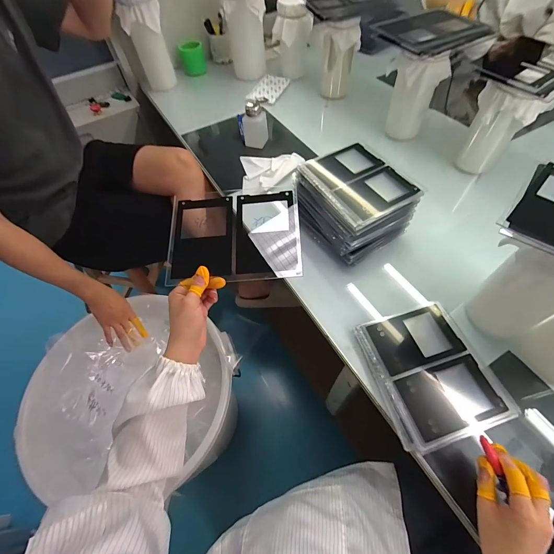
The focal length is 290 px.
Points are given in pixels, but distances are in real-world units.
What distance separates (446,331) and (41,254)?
0.851 m

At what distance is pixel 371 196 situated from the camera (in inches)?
21.91

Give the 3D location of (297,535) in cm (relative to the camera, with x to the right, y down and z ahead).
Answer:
(2.9, 36.0, 40.6)

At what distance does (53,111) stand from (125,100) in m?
0.586

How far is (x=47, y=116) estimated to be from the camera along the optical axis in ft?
2.297

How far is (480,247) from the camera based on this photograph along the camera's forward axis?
0.809 meters

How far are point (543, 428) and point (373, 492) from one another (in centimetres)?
79.8

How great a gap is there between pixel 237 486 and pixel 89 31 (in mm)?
1412

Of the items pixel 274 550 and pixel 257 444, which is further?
pixel 257 444

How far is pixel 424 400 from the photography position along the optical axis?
44.6 cm

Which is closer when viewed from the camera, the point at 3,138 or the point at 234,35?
the point at 3,138

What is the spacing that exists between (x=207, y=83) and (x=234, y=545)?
1.353 meters

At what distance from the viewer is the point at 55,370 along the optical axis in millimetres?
781

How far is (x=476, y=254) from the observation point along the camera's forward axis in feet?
2.702

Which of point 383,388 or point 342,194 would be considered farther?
point 342,194

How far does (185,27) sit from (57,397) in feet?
4.252

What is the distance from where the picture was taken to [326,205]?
576mm

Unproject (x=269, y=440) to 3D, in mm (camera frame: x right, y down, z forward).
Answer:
(-31, 663, 1182)

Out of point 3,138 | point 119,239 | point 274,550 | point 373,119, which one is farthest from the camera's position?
point 373,119

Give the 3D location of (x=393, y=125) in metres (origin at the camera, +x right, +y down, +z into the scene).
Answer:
(0.322, -0.418, 0.804)

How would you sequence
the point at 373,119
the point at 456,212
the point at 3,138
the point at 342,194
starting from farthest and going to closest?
the point at 373,119 → the point at 456,212 → the point at 3,138 → the point at 342,194

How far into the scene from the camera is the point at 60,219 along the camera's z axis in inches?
29.80

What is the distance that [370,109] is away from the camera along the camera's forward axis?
3.475 ft
